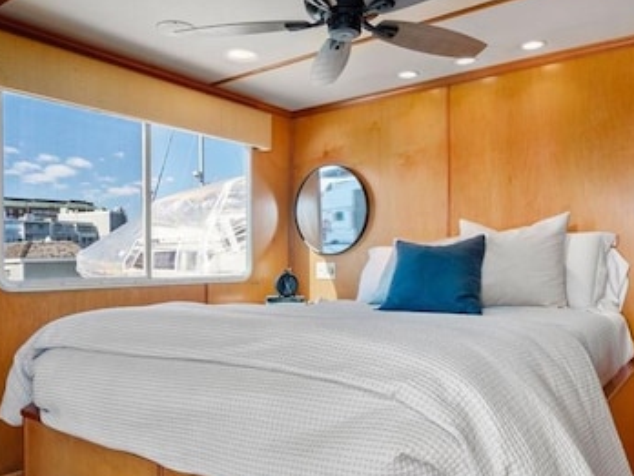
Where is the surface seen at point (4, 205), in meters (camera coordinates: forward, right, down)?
(2.70, -1.48, -0.15)

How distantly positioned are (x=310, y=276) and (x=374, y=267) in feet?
3.13

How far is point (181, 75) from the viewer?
135 inches

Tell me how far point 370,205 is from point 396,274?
51.3 inches

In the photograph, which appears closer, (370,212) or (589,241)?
(589,241)

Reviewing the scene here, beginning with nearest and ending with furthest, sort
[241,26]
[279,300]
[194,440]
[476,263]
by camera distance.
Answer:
[194,440] < [241,26] < [476,263] < [279,300]

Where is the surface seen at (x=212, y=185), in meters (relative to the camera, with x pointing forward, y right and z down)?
(3.84, -0.71, -0.36)

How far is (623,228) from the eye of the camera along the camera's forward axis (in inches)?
108

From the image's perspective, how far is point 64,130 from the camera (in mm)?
2984

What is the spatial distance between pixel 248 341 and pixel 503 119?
7.82 feet

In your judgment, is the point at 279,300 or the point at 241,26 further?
the point at 279,300

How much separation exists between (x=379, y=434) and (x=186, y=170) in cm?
289

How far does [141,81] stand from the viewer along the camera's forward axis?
125 inches

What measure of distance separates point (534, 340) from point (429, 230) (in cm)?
204

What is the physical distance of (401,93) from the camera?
3.66 meters

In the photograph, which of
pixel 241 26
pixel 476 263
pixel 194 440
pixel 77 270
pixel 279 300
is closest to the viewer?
pixel 194 440

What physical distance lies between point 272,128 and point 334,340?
10.0 ft

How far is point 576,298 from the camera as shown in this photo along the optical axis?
263 cm

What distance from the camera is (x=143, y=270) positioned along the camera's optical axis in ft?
10.9

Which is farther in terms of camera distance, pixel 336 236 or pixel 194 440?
pixel 336 236

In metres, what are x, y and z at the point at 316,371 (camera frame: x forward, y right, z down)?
(1.23, 0.00, 0.30)

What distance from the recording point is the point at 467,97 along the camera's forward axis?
11.0 feet

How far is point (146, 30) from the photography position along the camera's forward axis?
2777 mm
